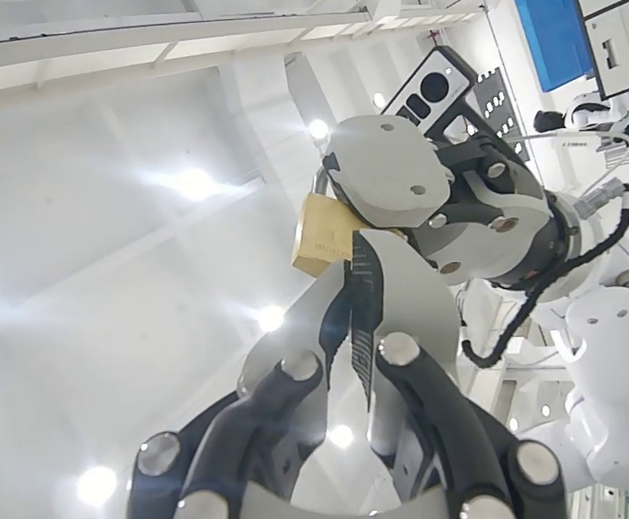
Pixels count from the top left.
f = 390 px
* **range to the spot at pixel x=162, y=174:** 3.44 m
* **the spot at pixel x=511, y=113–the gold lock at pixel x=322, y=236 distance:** 7.13 m
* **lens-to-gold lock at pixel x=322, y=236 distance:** 0.16 m
